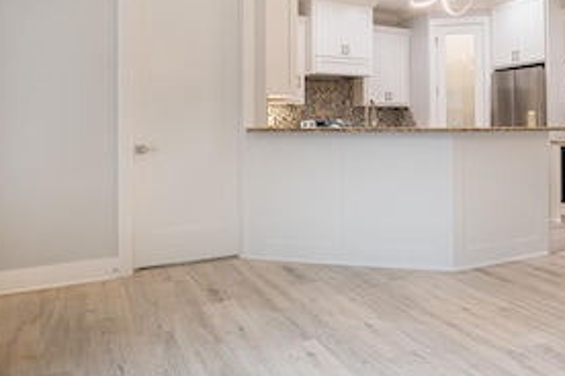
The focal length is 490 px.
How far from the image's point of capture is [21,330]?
305 centimetres

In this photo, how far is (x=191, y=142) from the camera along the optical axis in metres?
4.03

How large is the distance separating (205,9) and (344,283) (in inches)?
92.1

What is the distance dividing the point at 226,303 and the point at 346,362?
1.08 m

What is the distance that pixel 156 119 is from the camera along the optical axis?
3.94 m

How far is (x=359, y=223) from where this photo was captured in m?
3.70

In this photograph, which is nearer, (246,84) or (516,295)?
(516,295)

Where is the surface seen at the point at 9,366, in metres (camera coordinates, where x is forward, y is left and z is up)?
(2.62, 1.11, -0.73)

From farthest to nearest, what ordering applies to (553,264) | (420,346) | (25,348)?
(553,264), (25,348), (420,346)

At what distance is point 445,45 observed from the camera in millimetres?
5876

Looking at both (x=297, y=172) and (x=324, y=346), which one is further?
(x=297, y=172)

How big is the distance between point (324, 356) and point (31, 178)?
2.31 m

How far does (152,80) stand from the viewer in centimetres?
389

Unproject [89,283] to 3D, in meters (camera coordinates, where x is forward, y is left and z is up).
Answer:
(3.79, 1.19, -0.58)

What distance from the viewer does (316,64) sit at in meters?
5.45

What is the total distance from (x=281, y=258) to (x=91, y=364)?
171 cm

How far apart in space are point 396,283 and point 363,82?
3379 millimetres

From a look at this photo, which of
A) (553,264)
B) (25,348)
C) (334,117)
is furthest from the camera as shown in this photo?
(334,117)

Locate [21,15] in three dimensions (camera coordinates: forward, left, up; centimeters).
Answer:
(348, 159, 114)

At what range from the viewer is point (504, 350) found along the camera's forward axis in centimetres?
223

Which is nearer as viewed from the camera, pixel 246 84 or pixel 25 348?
pixel 25 348

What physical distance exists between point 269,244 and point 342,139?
1023 mm

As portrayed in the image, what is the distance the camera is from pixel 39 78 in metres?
3.56
